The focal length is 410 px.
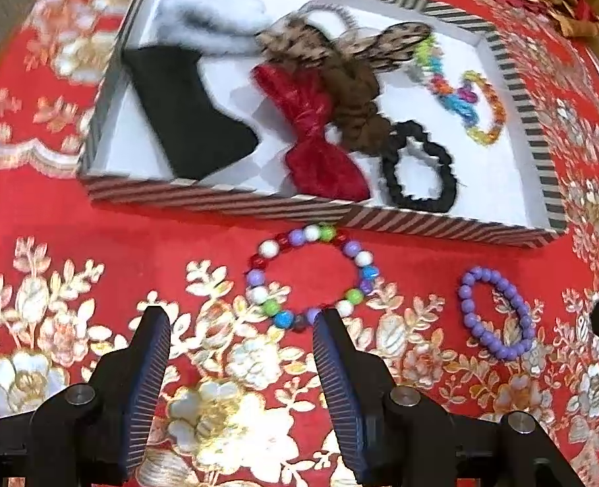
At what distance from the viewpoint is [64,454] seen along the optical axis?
57mm

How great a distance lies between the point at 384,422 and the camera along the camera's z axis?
78 mm

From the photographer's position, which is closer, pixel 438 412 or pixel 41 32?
pixel 438 412

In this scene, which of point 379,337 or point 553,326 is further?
point 553,326

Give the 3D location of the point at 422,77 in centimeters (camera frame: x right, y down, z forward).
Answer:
(10.5, -13.4, 30.5)

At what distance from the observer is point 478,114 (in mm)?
321

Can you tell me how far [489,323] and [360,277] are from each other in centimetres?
10.4

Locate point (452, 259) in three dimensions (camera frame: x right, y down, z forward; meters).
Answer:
(0.105, 0.011, 0.264)

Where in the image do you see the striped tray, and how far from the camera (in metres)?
(311, 209), 0.220 metres

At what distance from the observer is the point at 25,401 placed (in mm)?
166

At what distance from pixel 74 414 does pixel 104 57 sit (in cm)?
26.8

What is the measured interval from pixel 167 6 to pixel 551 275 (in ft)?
1.151

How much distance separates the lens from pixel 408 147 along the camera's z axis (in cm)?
28.4

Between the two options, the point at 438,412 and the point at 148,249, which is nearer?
the point at 438,412

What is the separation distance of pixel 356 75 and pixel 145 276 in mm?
193

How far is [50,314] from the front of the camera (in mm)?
186

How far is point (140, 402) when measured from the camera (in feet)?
0.268

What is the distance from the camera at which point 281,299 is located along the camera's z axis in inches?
8.78
